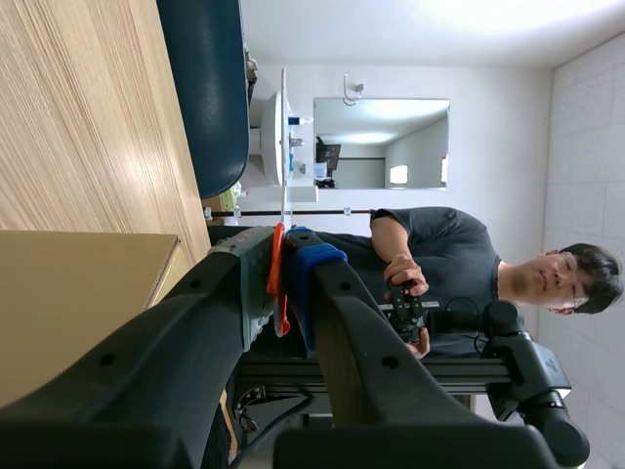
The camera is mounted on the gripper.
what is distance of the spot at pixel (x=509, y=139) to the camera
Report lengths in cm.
259.9 cm
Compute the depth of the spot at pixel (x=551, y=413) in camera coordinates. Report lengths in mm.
801 mm
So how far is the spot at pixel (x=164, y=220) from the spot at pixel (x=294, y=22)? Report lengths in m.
1.951 m
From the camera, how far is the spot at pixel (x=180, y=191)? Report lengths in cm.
49.5 cm
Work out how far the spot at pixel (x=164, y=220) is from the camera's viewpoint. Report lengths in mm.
447 mm
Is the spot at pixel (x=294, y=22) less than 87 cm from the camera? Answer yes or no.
no
